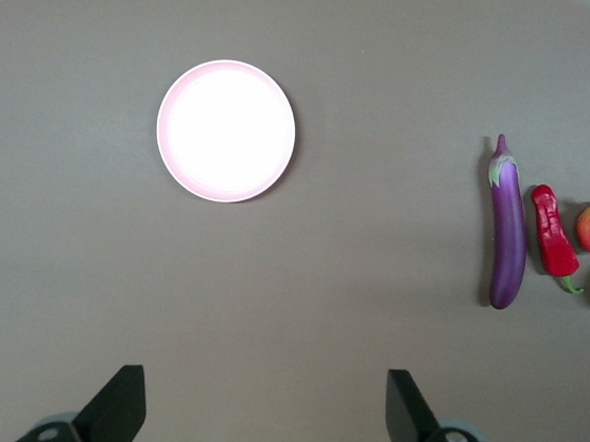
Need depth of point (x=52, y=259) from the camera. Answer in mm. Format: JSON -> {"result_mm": 638}
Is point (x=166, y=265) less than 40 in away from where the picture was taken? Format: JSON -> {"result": true}
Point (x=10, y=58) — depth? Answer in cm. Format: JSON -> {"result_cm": 61.5}
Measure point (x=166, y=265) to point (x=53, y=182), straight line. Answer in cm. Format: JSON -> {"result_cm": 21.4}
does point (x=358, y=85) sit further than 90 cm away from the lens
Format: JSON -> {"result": false}
